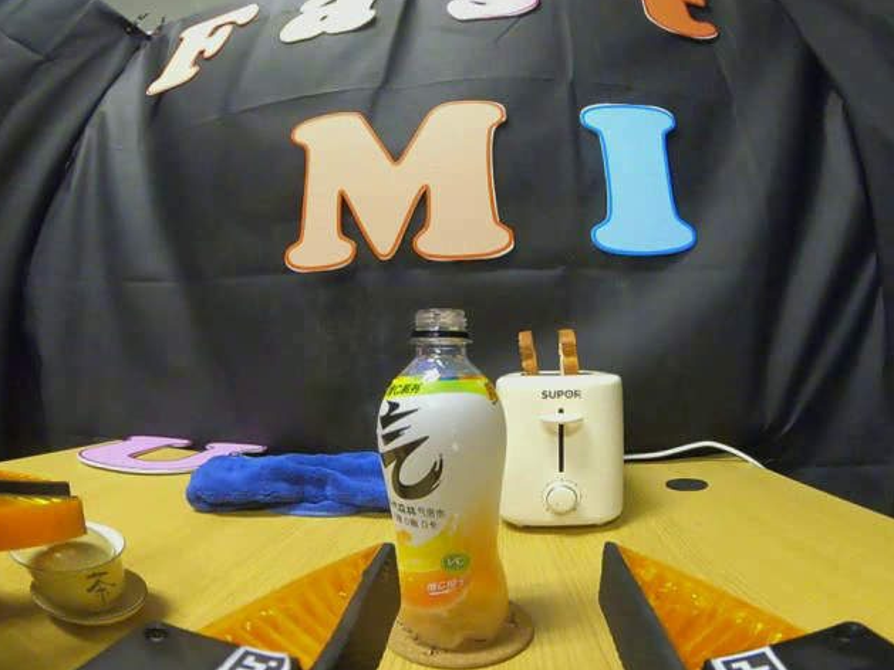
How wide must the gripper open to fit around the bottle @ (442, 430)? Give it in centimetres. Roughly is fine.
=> 5 cm
